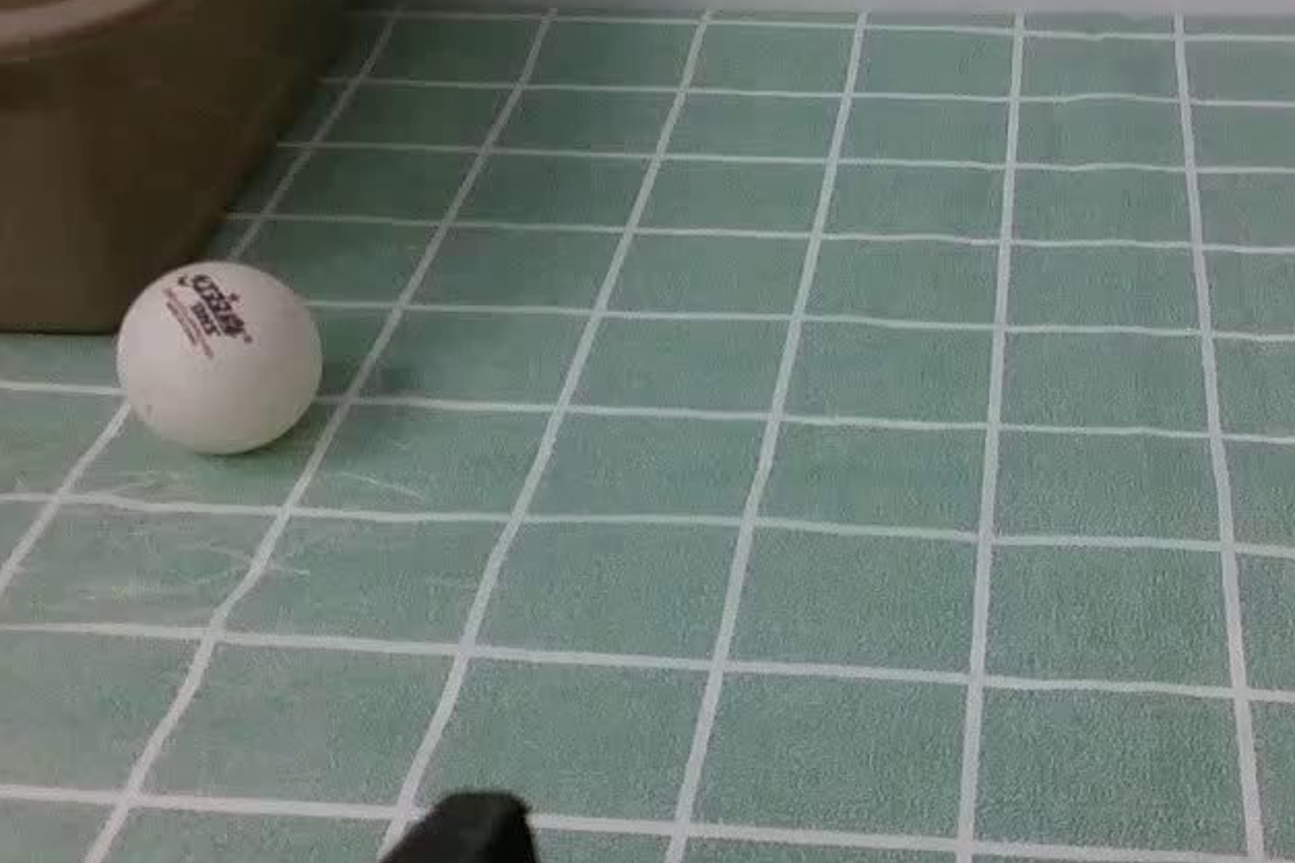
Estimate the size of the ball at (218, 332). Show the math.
Physical size ≈ 3.9 cm
Opposite edges: (218, 263), (218, 453)
Size in pixels = 453 - 263 = 190 px
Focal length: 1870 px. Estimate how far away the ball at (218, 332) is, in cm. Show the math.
Depth = focal length · physical size / size in pixels = 1870 · 3.9 / 190 = 38.4 cm
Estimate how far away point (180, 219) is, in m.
0.45
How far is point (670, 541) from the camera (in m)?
0.38
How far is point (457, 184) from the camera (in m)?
0.50
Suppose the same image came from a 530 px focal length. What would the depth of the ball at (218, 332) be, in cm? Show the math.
Depth = focal length · physical size / size in pixels = 530 · 3.9 / 190 = 10.9 cm
